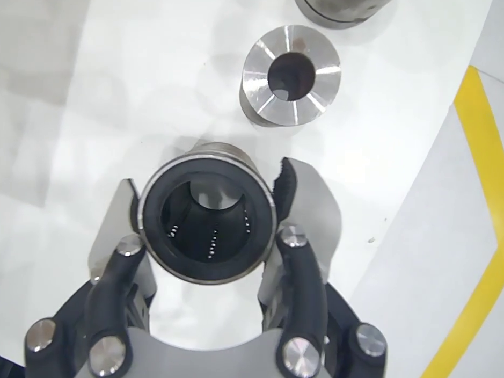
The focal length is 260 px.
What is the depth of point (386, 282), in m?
0.763
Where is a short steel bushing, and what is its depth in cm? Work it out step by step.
Position in the image: (291, 75)
Edges: (290, 25), (290, 125)
Span in the image = 125 - 25 = 100 px
Physical span ~ 3.8 cm
Depth = focal length * physical span / span in the image = 260 * 3.8 / 100 = 9.9 cm
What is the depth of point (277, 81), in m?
0.102
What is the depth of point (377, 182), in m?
0.147
